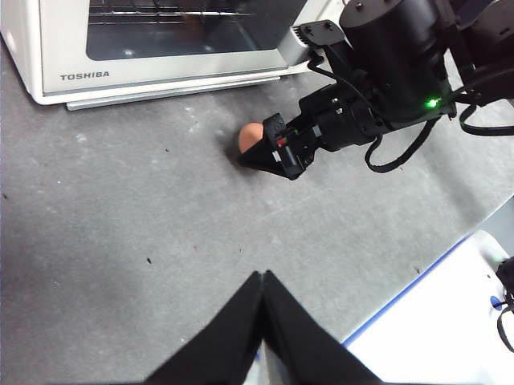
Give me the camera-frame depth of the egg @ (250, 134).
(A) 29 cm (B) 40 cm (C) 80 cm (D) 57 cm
B
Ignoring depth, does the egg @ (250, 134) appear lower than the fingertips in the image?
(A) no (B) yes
A
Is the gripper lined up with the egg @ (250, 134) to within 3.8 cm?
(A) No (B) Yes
B
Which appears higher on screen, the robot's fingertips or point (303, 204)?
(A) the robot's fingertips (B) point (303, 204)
B
